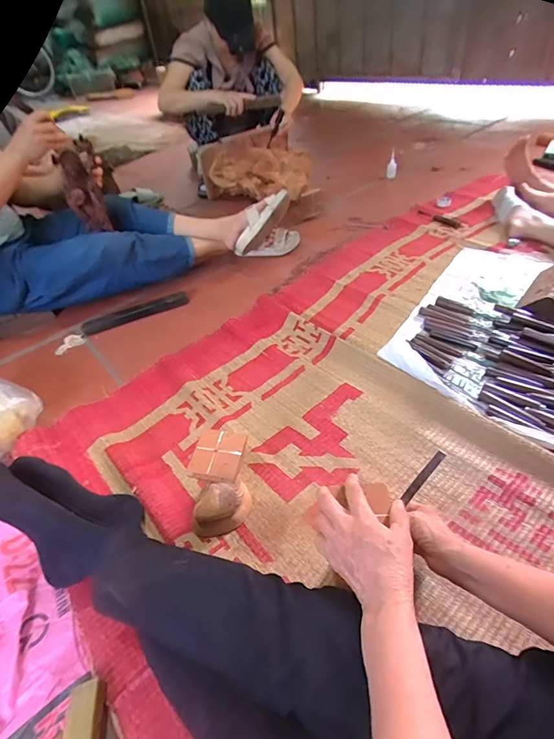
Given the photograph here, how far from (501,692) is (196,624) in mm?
303

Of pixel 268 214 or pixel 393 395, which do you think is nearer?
pixel 393 395

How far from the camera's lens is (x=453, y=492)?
649mm

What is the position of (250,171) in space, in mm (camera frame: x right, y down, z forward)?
(-100, -756, 1493)

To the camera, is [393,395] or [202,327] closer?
[393,395]

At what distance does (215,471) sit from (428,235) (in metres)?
1.063

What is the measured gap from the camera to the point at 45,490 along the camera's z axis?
57.3 cm

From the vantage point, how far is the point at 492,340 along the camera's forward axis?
0.869 meters

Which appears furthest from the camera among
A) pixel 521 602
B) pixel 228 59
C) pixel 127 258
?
pixel 228 59

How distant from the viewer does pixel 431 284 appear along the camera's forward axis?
1070 millimetres

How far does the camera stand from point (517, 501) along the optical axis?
0.621 m

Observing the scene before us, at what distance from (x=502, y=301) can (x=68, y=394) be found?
1.070 meters

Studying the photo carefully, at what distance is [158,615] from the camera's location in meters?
0.453

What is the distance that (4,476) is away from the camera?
0.540m

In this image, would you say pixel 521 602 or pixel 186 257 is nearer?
pixel 521 602

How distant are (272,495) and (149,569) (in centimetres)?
24.9

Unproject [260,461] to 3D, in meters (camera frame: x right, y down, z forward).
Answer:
(-0.031, 0.172, 0.731)

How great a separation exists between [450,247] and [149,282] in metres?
0.900

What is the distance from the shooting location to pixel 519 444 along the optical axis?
67.2 centimetres

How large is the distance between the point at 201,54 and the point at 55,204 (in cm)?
80.3

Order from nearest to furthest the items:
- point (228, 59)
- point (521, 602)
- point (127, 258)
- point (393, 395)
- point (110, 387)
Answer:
point (521, 602), point (393, 395), point (110, 387), point (127, 258), point (228, 59)

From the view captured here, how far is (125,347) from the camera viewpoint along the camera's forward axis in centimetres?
105.4

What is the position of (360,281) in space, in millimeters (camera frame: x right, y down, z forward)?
(239, -252, 1113)
